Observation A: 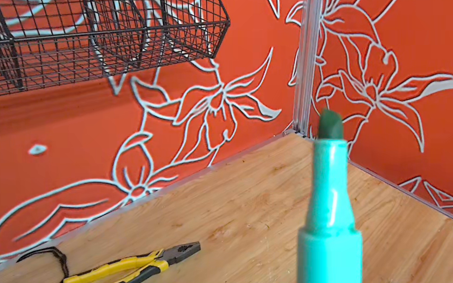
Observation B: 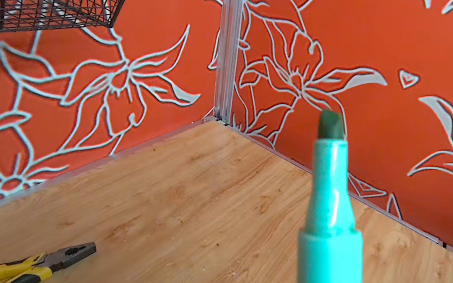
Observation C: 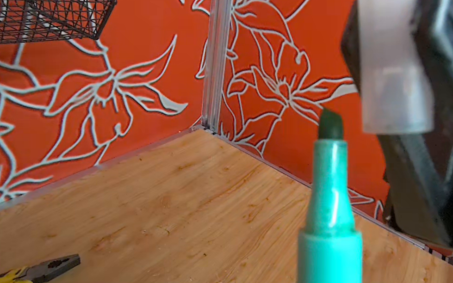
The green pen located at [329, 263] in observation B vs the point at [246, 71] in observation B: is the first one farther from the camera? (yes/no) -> No
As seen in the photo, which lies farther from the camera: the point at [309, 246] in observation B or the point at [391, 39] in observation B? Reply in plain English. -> The point at [391, 39] in observation B, I'd say.
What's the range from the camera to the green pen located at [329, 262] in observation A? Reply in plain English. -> The green pen located at [329, 262] in observation A sits about 6.2 cm away.
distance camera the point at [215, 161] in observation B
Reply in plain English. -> It's 70.6 cm away.
